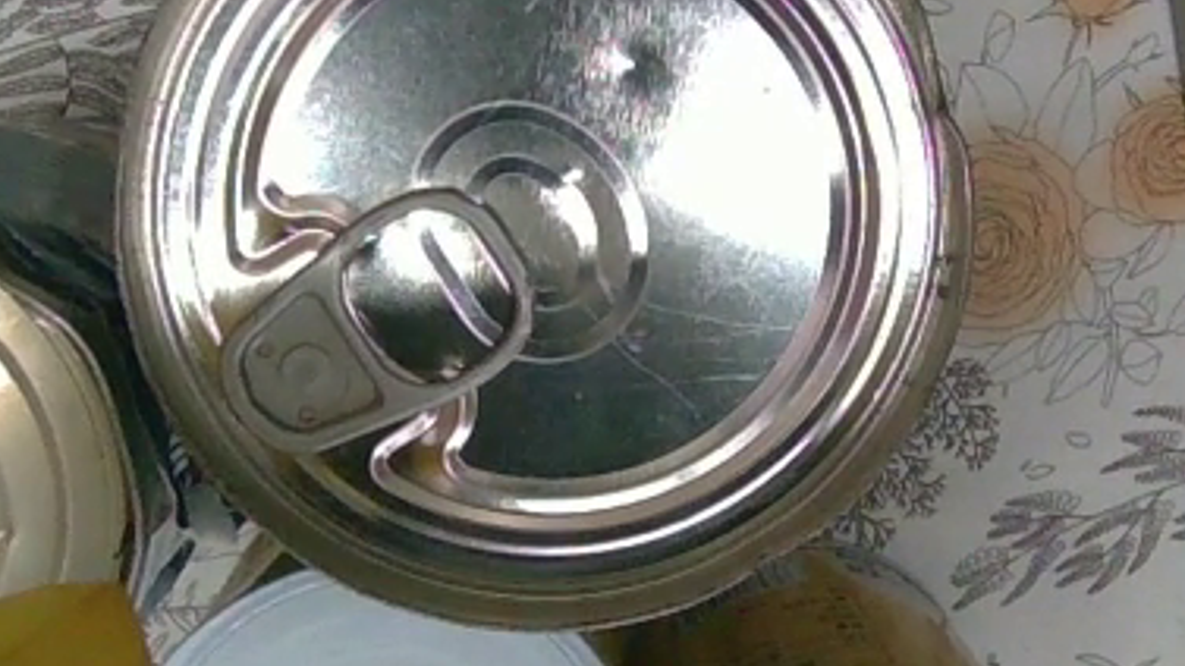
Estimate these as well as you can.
Query: Grasp planning: width of the silver pull-tab lid @ (413,309)?
Result: 1.8 centimetres
Query: From the image, estimate how long the silver pull-tab lid @ (413,309) really is.
[a] 6.6 centimetres [b] 1.5 centimetres [c] 3.1 centimetres [d] 0.7 centimetres
Result: c
